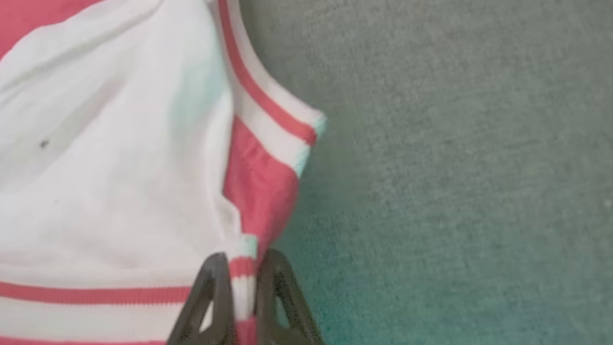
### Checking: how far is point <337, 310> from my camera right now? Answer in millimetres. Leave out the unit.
130

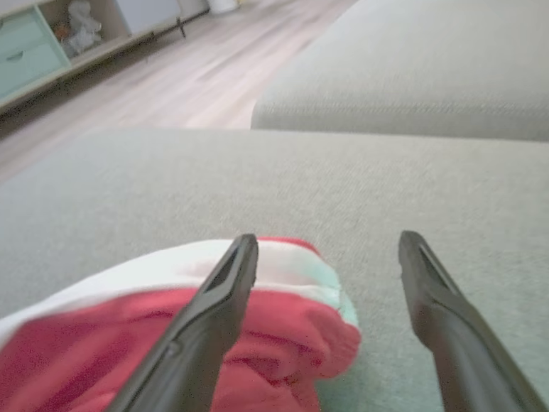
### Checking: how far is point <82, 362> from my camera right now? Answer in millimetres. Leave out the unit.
104

